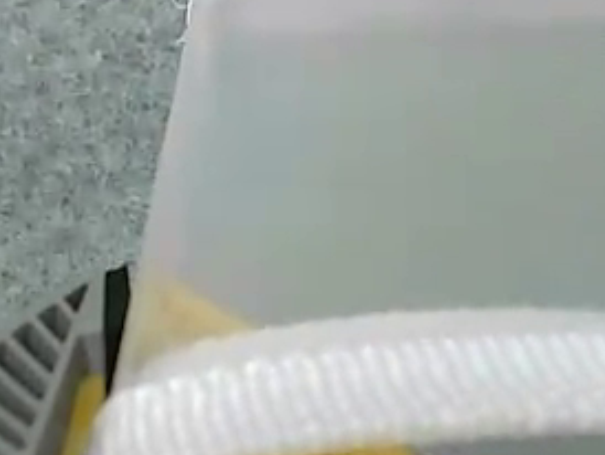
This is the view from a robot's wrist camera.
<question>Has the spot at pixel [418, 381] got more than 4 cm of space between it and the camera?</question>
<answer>Yes</answer>
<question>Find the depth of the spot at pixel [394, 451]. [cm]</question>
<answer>7.3 cm, roughly.</answer>
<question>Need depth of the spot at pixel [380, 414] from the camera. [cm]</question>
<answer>7.1 cm, roughly.</answer>
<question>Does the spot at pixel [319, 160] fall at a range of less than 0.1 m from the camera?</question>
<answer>No</answer>
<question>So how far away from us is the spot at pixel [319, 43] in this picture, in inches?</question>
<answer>7.8 in, roughly.</answer>
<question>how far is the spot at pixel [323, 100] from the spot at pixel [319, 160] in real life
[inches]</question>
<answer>Roughly 0.5 in in a straight line.</answer>
